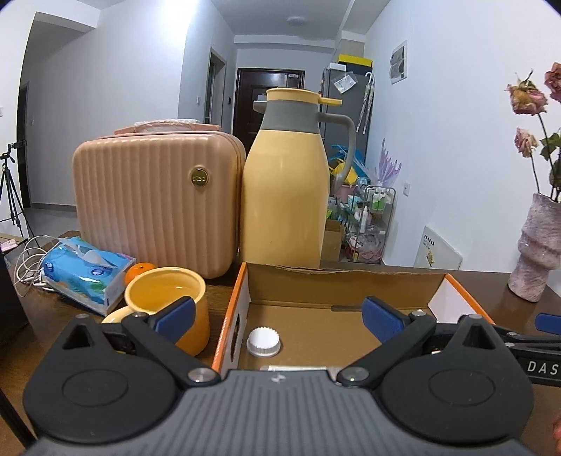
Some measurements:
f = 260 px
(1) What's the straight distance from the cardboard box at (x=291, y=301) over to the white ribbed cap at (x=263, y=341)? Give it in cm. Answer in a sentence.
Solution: A string stretched from the cardboard box at (x=291, y=301) to the white ribbed cap at (x=263, y=341) would measure 10 centimetres.
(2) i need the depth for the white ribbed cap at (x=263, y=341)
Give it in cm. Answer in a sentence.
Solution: From the lens, the white ribbed cap at (x=263, y=341) is about 29 centimetres away.
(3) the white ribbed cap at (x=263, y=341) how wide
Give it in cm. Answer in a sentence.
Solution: To fit around the white ribbed cap at (x=263, y=341), the fingers should spread 4 centimetres.
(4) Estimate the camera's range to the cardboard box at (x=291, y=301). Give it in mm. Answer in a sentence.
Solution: The distance between the lens and the cardboard box at (x=291, y=301) is 379 millimetres.
